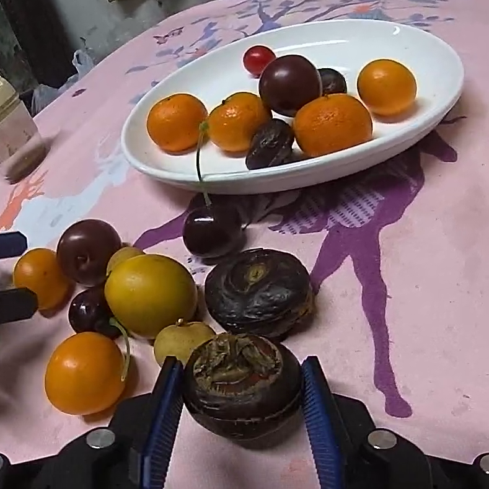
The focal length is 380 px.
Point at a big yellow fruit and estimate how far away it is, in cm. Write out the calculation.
Pixel: (151, 294)
Edge pixels: (113, 314), (189, 272)
Size in pixels = √((189 - 113)² + (314 - 272)²) = 87 px
True size ≈ 3.8 cm
Depth = focal length · true size / size in pixels = 380 · 3.8 / 87 = 16.6 cm
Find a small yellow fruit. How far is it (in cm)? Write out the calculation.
Pixel: (181, 339)
Edge pixels: (157, 361), (200, 321)
Size in pixels = √((200 - 157)² + (361 - 321)²) = 59 px
True size ≈ 2.4 cm
Depth = focal length · true size / size in pixels = 380 · 2.4 / 59 = 15.5 cm
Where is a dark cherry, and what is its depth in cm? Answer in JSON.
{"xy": [87, 311], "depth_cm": 16.8}
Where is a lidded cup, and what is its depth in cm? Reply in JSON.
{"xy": [2, 131], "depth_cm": 34.5}
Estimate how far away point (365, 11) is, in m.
0.390
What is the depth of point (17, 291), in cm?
17.6
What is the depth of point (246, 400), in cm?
10.9
